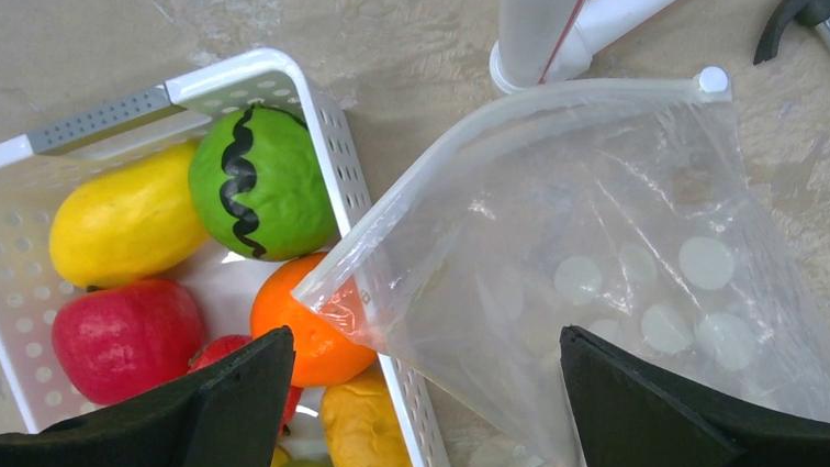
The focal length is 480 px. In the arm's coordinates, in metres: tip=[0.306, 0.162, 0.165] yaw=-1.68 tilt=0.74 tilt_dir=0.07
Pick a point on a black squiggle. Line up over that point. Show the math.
Black squiggle: pixel (237, 167)
Going straight down, the gripper lands at: (466, 284)
Error right in the picture ≈ -0.097 m
Error up in the picture ≈ 0.062 m
Picture right, in the arm's axes = (cos(yaw), sin(yaw)) = (cos(-1.68), sin(-1.68)) = (-0.109, -0.994)
Picture up, in the arm's axes = (-sin(yaw), cos(yaw)) = (0.994, -0.109)
Move = error right · picture right + error up · picture up = -0.097 · (-0.109, -0.994) + 0.062 · (0.994, -0.109) = (0.072, 0.090) m
New position = tip + move = (0.306, 0.162) + (0.072, 0.090) = (0.378, 0.252) m
Length of the move = √(0.072² + 0.090²) = 0.115 m
Lined up to begin with (within 0.02 m)? 0.115 ≥ 0.02, so no
